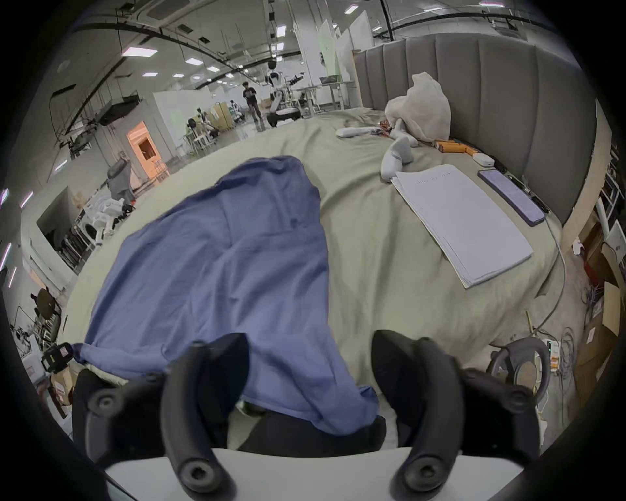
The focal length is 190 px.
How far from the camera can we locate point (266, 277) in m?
0.20

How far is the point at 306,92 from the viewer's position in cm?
300.8

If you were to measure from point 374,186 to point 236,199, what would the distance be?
256 mm

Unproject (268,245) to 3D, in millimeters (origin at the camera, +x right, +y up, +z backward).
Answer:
(-57, 7, -232)

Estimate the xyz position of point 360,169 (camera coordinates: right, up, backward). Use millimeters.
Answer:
(89, 155, -326)

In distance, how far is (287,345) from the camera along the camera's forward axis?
0.15 metres

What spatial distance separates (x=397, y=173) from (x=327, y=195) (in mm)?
125

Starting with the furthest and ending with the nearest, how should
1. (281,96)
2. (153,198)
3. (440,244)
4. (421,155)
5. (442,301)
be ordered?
(281,96) → (153,198) → (421,155) → (440,244) → (442,301)

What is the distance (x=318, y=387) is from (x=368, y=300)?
8.7 centimetres

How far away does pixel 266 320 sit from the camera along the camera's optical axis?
6.59 inches

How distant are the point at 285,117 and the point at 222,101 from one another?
4.17 m

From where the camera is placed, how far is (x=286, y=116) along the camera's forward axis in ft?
9.92

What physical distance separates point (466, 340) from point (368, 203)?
210 mm

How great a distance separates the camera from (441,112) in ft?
0.96

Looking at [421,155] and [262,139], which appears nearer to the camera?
[421,155]

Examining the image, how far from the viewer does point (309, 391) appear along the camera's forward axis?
0.380 ft

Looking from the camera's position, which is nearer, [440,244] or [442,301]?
[442,301]

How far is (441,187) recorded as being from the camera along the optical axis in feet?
0.77

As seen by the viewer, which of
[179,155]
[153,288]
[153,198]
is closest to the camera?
[153,288]

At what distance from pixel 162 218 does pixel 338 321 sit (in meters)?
0.51

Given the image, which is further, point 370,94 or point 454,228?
point 370,94

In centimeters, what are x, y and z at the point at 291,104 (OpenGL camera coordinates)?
(-48.5, 319.7, -320.7)

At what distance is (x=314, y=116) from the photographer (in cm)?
83.9
